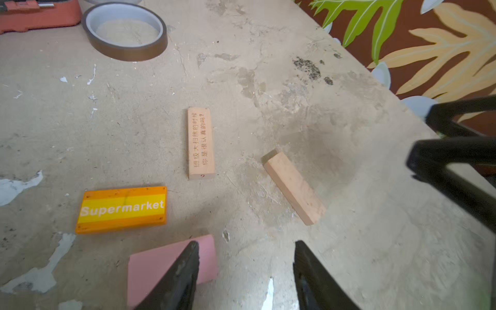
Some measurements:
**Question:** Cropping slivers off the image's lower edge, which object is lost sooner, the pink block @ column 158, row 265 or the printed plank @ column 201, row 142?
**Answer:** the pink block

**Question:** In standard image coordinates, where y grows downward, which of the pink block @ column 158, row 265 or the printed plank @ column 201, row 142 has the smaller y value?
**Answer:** the printed plank

